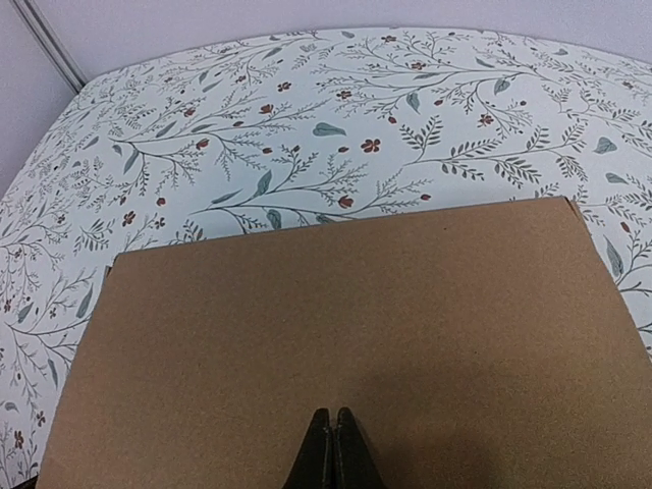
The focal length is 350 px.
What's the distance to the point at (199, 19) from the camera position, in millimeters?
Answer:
I'd estimate 429 mm.
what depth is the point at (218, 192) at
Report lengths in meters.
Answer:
Close to 0.288 m.
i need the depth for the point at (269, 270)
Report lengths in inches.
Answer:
I'd estimate 6.3 in.
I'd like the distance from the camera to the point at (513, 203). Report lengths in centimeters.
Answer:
About 16.2 cm from the camera.
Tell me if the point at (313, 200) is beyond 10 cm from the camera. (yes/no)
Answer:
yes
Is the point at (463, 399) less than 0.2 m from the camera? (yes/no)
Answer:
yes
